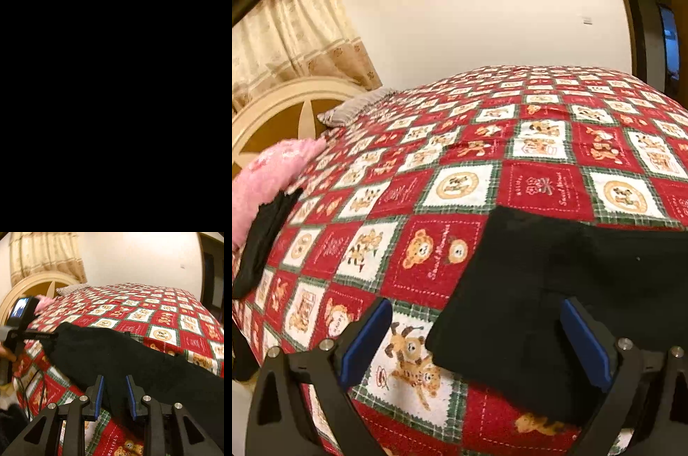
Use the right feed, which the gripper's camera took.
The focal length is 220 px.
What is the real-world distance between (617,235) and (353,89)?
1.885 meters

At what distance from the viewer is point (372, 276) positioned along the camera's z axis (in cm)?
19.1

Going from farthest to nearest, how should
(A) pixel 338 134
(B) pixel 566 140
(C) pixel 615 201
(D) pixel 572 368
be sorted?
(A) pixel 338 134, (B) pixel 566 140, (C) pixel 615 201, (D) pixel 572 368

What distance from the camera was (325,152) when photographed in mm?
685

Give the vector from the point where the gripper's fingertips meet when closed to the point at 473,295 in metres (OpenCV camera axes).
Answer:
(0.001, 0.001, 0.006)

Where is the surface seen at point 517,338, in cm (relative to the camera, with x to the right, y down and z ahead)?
(3.2, 6.3, 10.8)

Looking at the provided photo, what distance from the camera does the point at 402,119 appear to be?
587 mm

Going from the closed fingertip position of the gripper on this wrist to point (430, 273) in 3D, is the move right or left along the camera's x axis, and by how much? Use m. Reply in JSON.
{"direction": "left", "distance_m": 0.032}

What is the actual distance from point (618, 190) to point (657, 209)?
49mm

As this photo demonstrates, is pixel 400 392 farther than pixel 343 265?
No

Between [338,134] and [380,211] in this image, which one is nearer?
[380,211]

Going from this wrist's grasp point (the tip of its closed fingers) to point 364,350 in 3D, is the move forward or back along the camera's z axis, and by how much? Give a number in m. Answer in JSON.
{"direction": "back", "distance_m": 0.054}

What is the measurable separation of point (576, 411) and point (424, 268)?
15.5cm

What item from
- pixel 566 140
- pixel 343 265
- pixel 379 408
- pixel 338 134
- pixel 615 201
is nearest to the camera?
pixel 379 408

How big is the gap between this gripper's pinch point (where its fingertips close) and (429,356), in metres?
0.055

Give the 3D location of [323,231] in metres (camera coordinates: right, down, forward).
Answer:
(-0.212, 0.003, 0.285)

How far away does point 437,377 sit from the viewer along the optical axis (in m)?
0.118

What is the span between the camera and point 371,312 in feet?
0.303

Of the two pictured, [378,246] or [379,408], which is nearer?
[379,408]

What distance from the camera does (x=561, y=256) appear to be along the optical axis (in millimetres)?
129

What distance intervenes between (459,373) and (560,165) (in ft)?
0.765

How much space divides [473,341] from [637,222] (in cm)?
17.0

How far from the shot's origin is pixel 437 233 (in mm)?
201

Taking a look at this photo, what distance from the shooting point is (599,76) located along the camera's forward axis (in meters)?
0.530

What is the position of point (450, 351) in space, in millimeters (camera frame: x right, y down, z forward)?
(-6, 73, 113)

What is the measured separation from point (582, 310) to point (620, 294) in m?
0.043

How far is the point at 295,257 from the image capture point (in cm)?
26.8
